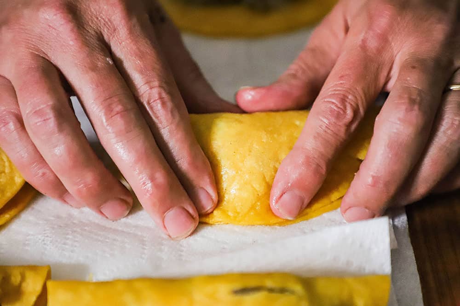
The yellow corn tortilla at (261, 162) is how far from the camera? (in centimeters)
~26.1 cm
